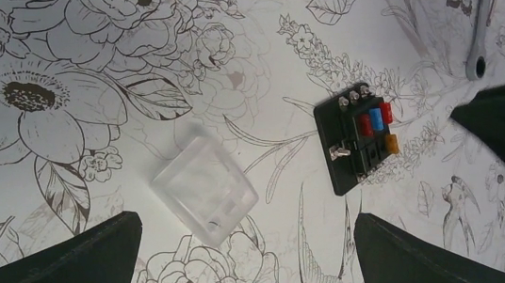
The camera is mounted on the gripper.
- Is the silver ratchet wrench at (478, 56) less than 200mm from the gripper's fingertips? Answer yes or no.
= No
- fingertips to the blue fuse at (375, 113) under 90mm? Answer yes or no.
= No
- To grab the small yellow fuse at (392, 145), do I steer left or right?
= right
